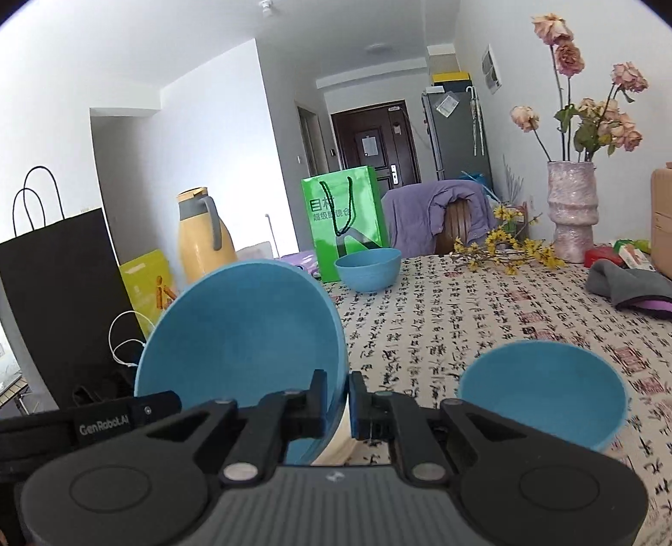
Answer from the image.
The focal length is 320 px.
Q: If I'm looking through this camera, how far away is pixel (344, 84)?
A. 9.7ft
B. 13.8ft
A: B
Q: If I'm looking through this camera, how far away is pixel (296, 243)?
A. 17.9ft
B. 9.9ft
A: B
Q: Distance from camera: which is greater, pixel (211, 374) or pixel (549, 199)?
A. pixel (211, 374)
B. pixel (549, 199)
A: B
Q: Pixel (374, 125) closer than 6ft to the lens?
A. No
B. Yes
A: A
